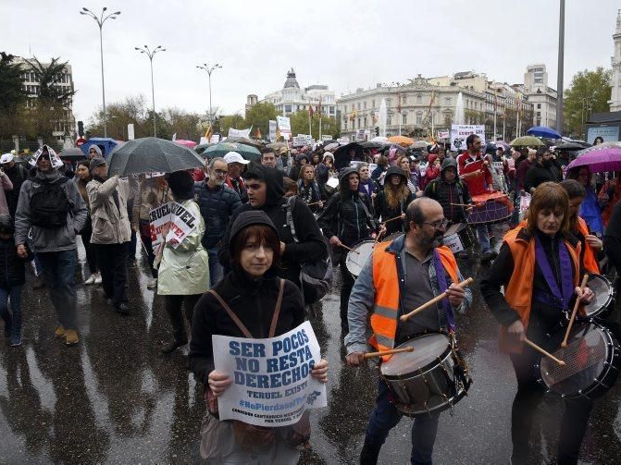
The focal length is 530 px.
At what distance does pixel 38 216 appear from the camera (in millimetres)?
5457

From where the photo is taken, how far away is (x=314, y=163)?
14.0 metres

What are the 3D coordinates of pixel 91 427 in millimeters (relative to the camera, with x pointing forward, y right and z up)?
(4046, -1676, -1492)

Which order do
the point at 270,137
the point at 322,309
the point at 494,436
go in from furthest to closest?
the point at 270,137 > the point at 322,309 > the point at 494,436

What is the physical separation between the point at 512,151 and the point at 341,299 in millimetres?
16868

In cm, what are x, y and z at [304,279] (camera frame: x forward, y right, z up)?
(432, -5, -38)

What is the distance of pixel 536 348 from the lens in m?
2.88

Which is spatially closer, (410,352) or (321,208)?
(410,352)

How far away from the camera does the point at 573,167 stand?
6.18 meters

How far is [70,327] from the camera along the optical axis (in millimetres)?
5756

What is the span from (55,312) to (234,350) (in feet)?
18.4

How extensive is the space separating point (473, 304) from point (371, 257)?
4243mm

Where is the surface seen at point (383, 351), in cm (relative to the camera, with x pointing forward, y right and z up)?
(271, 37, -61)

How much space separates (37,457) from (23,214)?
2.79 m

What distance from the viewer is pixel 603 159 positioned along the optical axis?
5.91m

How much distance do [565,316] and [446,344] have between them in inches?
34.7

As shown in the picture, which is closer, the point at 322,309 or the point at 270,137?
the point at 322,309

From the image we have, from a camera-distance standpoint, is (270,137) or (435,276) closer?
(435,276)

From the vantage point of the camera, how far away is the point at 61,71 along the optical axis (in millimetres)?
60198

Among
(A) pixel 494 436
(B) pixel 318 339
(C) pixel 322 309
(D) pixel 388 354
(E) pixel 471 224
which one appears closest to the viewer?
(D) pixel 388 354

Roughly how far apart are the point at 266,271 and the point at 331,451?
1.85 meters

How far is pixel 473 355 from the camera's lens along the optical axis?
5.35m

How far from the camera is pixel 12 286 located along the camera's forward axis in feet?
18.6
